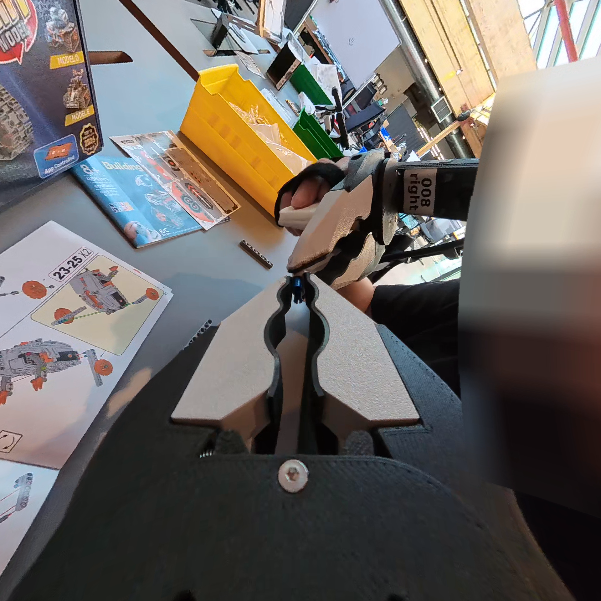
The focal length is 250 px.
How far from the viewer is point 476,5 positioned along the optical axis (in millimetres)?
4306

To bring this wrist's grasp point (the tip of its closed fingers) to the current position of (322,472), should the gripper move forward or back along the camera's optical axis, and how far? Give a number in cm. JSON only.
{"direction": "back", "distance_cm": 10.2}

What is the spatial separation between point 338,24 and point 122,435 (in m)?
4.137

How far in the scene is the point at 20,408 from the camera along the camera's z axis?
0.173 m

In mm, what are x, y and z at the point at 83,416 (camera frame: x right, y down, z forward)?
(-165, 88, 192)

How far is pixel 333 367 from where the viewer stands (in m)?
0.079

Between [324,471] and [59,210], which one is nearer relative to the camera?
[324,471]

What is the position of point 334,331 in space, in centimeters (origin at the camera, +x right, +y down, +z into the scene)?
(1.3, 1.2, 9.2)

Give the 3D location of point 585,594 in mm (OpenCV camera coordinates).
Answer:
(223, 230, 198)

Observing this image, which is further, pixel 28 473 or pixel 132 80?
pixel 132 80

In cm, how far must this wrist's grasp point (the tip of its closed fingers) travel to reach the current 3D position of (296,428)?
27.0

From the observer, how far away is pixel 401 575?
3.9 cm

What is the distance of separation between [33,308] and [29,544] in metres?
0.161

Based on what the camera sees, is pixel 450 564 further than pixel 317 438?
No

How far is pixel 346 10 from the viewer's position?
270.5 cm

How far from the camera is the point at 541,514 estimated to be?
22.4 centimetres

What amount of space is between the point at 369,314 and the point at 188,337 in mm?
328

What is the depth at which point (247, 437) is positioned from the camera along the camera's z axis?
0.239 ft

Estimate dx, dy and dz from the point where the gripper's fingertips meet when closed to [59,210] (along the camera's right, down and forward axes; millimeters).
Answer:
(-243, -77, 103)

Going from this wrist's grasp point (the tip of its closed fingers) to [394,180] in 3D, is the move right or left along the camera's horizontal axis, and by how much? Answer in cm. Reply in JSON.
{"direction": "right", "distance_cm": 8.3}

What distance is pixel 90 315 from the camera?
0.761 feet

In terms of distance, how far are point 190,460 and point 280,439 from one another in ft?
0.978

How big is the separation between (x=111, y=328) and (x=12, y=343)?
6.3cm

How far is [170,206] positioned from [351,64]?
151.51 inches

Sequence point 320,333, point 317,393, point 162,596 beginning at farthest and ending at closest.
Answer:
point 320,333, point 317,393, point 162,596

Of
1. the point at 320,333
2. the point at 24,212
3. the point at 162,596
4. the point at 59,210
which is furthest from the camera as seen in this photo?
the point at 59,210

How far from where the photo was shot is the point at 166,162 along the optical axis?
0.396 m
